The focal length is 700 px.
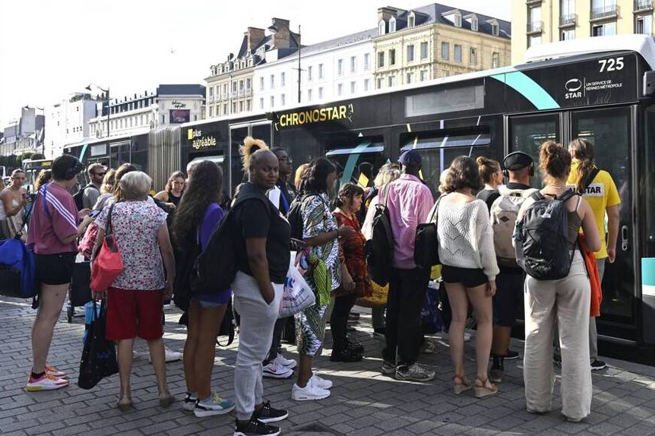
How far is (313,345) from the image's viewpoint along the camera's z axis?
5.29 metres

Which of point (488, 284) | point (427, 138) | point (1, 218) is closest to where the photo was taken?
point (488, 284)

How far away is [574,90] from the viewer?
21.2ft

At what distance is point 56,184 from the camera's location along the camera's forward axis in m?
5.89

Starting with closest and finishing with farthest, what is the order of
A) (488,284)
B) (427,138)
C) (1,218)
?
(488,284), (427,138), (1,218)

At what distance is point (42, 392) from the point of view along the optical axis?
5.80 m

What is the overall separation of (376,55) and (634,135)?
245ft

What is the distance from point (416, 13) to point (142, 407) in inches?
3009

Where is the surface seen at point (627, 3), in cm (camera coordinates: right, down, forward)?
(2318, -1661, 5263)

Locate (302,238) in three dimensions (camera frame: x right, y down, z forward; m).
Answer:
(-0.19, 0.16, 5.54)

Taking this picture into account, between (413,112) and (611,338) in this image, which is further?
(413,112)

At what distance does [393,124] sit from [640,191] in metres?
3.53

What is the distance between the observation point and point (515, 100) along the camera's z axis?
280 inches

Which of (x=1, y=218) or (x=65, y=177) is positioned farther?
(x=1, y=218)

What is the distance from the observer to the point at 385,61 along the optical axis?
77493mm

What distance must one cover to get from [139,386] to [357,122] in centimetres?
473

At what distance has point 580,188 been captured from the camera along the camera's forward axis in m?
5.73

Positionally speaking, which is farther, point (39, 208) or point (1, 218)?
point (1, 218)

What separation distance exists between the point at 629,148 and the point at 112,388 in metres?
4.78

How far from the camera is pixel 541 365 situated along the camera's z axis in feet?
16.1

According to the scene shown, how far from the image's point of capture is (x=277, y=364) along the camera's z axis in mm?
6138

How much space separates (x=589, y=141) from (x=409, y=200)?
1772 millimetres

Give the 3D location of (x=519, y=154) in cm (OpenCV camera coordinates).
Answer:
(151, -50, 544)
